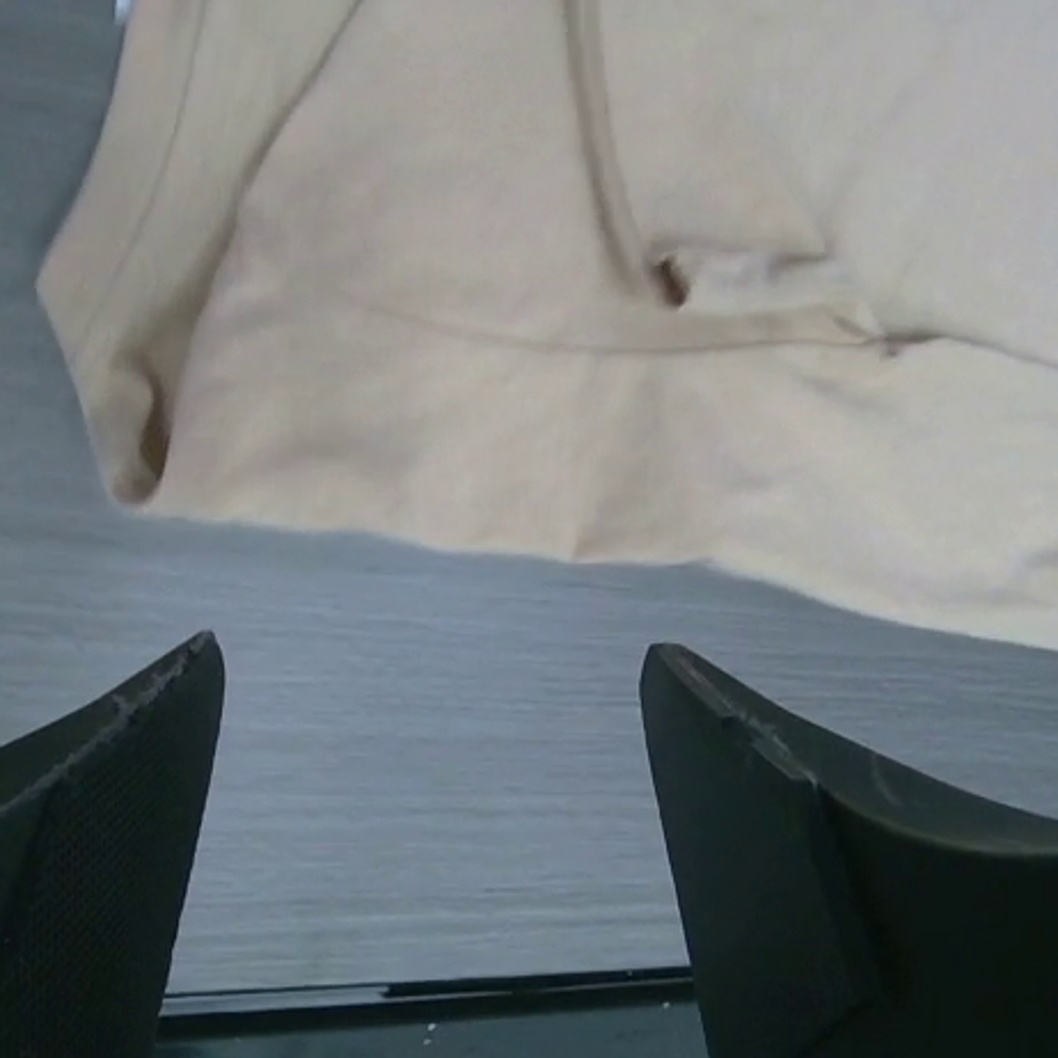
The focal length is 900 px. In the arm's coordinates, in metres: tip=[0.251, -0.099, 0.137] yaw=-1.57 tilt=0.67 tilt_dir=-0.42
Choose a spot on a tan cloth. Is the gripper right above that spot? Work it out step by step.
Tan cloth: pixel (344, 303)
Going straight down, the gripper lands at: (304, 493)
Offset right in the picture ≈ 0.014 m
Offset up in the picture ≈ 0.056 m
Picture right, in the arm's axes = (cos(yaw), sin(yaw)) = (cos(-1.57), sin(-1.57)) = (0.001, -1.000)
Picture up, in the arm's axes = (-sin(yaw), cos(yaw)) = (1.000, 0.001)
Move = offset right × picture right + offset up × picture up = 0.014 × (0.001, -1.000) + 0.056 × (1.000, 0.001) = (0.056, -0.014) m
New position = tip + move = (0.251, -0.099) + (0.056, -0.014) = (0.307, -0.113) m
Distance to move = √(0.056² + (-0.014)²) = 0.058 m
Lined up (within 0.02 m)? 0.058 ≥ 0.02, so no
